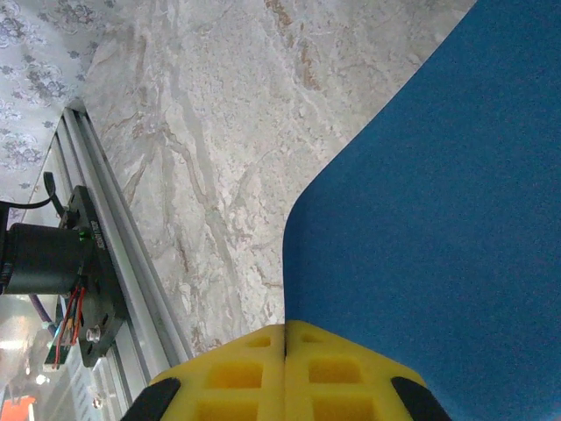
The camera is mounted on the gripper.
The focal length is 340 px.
### Between the spot at pixel column 510, row 275 and the spot at pixel column 365, row 317, what's closest to the camera?
the spot at pixel column 510, row 275

### Which of the spot at pixel column 470, row 268 and the spot at pixel column 387, row 20 is at the greater distance from the camera?
the spot at pixel column 387, row 20

### hey which is further back, the spot at pixel column 19, row 181 or the spot at pixel column 235, row 366
the spot at pixel column 19, row 181

### Distance of the spot at pixel column 306, row 359 from camera < 4 cm?
no

